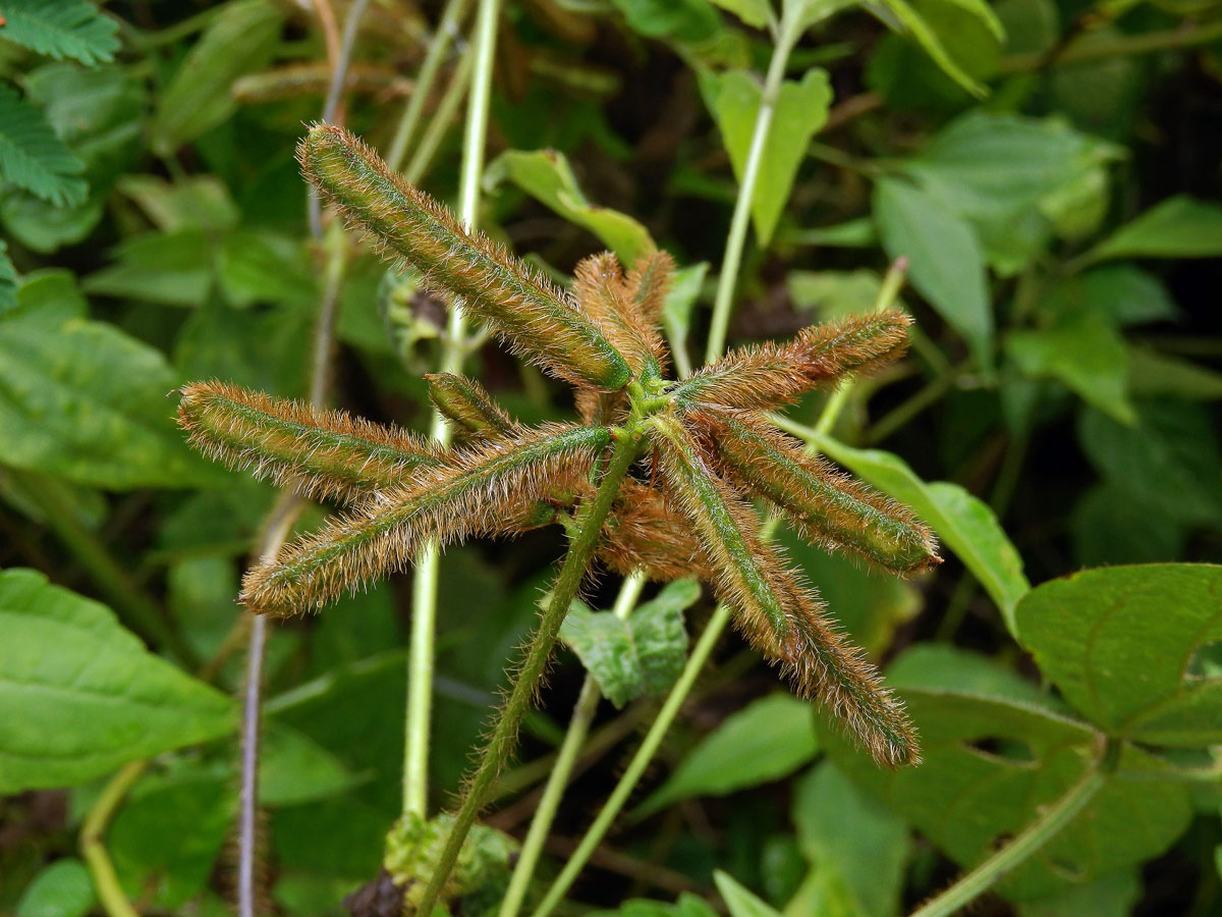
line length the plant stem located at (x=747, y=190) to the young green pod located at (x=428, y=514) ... 8 cm
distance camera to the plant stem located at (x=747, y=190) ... 18 cm
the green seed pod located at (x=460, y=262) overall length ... 3 cm
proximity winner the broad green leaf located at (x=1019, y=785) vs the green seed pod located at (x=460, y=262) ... the green seed pod
